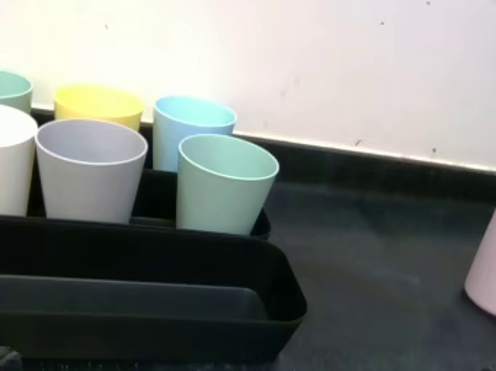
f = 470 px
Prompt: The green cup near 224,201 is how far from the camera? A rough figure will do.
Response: 35 cm.

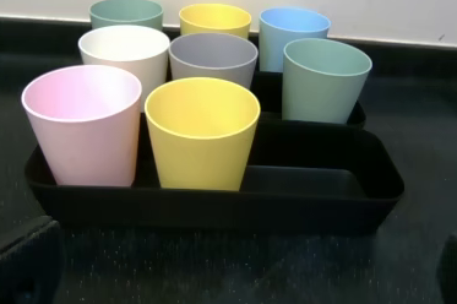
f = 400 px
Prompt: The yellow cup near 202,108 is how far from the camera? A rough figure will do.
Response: 31 cm.

